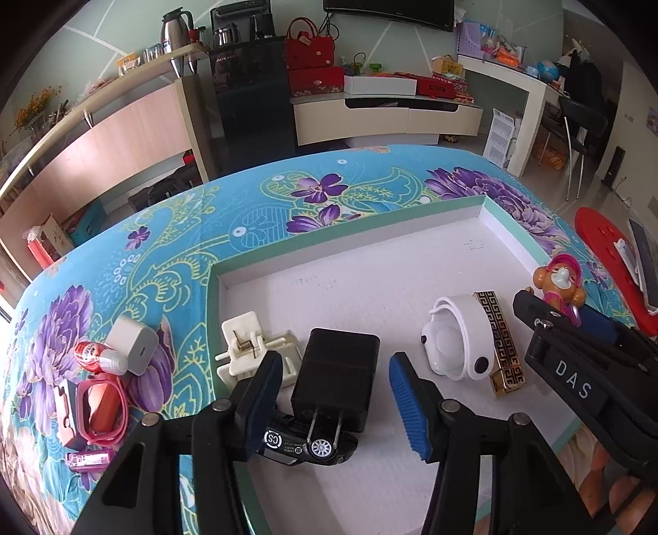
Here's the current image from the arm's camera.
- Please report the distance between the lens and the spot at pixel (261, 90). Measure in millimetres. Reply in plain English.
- Looks like 802 mm.
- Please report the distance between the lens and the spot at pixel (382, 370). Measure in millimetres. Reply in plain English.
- Looks like 160 mm.
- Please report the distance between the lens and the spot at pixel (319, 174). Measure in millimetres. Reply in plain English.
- Looks like 302 mm.
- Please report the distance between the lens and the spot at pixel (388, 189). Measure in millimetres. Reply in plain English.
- Looks like 281 mm.
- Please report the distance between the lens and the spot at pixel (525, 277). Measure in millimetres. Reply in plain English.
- Looks like 199 mm.
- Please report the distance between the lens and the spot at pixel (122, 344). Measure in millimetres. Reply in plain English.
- Looks like 150 mm.
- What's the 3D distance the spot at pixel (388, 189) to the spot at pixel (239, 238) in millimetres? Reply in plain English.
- ~179 mm
